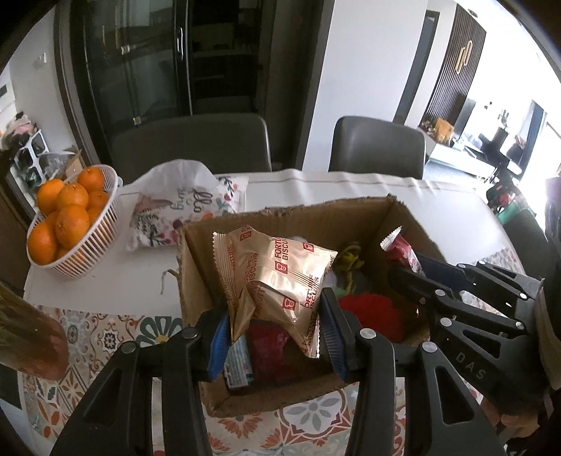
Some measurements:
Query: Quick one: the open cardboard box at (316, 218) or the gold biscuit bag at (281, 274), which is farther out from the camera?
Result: open cardboard box
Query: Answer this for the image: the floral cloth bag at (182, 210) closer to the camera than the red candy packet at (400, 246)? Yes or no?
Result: No
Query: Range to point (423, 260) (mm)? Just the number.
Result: 145
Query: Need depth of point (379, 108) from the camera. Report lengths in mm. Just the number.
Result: 1119
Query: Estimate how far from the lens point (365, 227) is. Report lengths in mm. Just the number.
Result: 246
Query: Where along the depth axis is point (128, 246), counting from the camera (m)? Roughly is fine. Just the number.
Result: 0.28
